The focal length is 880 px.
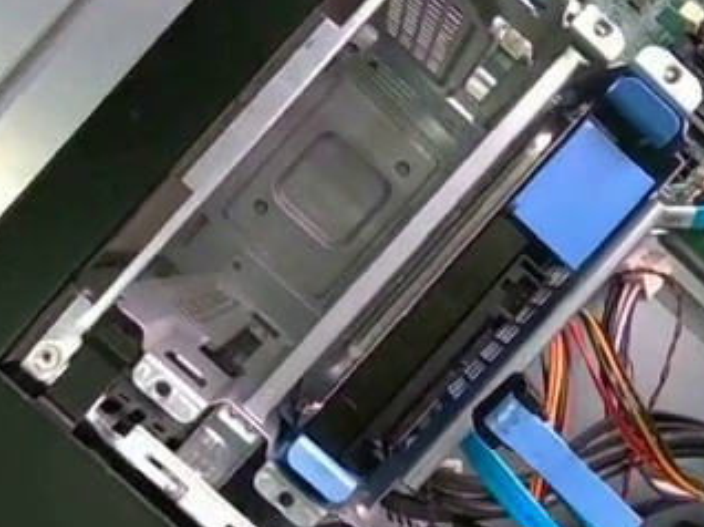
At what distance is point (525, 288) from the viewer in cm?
19.8

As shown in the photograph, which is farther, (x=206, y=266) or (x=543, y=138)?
(x=206, y=266)

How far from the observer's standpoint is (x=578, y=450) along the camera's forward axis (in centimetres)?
29.8

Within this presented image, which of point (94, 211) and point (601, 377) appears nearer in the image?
point (94, 211)

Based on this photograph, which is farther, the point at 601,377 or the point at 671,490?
the point at 601,377

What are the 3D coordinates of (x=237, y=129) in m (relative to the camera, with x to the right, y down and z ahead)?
(-0.023, -0.028, 0.182)

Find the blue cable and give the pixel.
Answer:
(556, 505)

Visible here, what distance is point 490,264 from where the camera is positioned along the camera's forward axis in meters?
0.198

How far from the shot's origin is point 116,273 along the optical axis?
0.600ft

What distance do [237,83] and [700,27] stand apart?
0.703ft

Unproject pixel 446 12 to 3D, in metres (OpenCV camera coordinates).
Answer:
(0.027, -0.073, 0.254)

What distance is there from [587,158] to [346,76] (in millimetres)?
174

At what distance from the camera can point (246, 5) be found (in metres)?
0.175

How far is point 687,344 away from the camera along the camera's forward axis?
346 mm

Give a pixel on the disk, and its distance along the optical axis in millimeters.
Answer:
[474,306], 197 millimeters

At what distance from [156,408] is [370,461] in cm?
4.9

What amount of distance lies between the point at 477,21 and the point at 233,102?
8.8 centimetres

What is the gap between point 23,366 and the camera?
18.4 cm

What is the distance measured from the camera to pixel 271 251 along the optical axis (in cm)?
35.0
